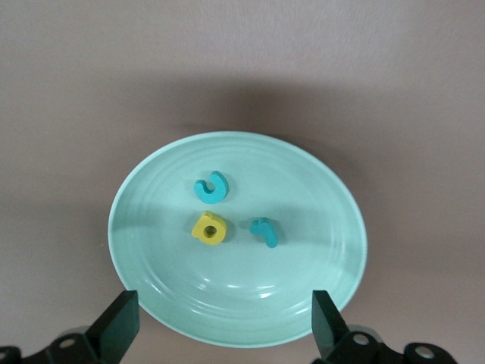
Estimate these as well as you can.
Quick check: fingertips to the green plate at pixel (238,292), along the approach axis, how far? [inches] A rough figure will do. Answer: 4 inches or so.
